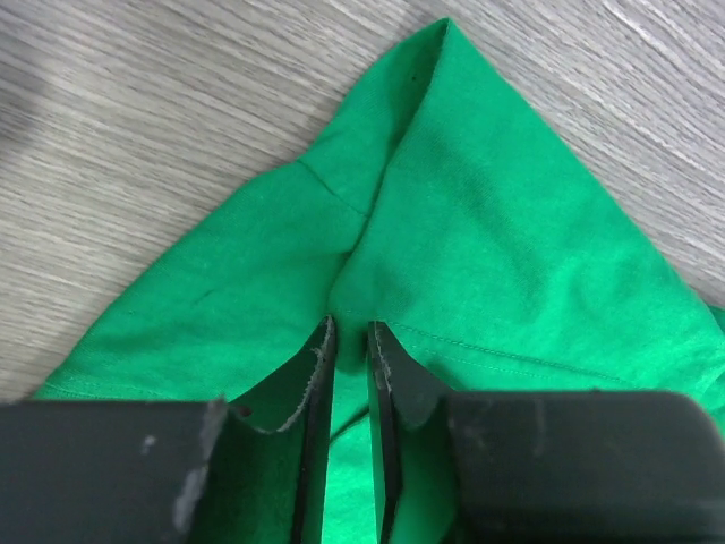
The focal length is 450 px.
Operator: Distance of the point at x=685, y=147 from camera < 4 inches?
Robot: no
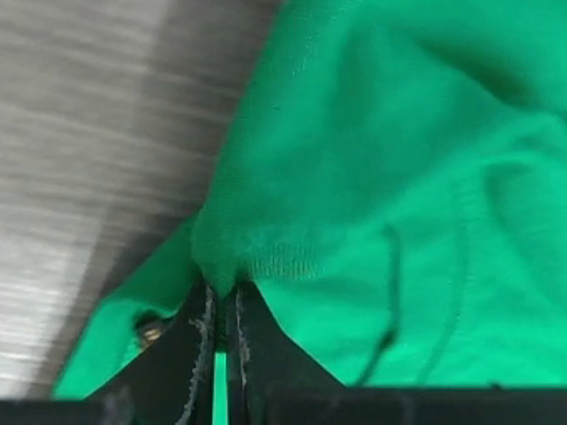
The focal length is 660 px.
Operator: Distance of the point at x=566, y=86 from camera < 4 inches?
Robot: no
